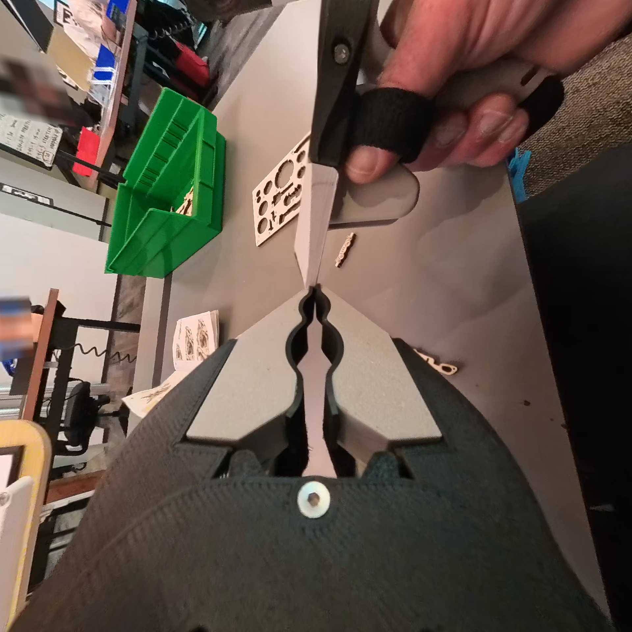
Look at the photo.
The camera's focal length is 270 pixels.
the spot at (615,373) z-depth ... 4.7 inches
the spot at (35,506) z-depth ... 11.1 inches
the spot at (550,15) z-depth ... 3.9 inches
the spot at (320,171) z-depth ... 4.6 inches
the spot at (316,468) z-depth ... 8.9 inches
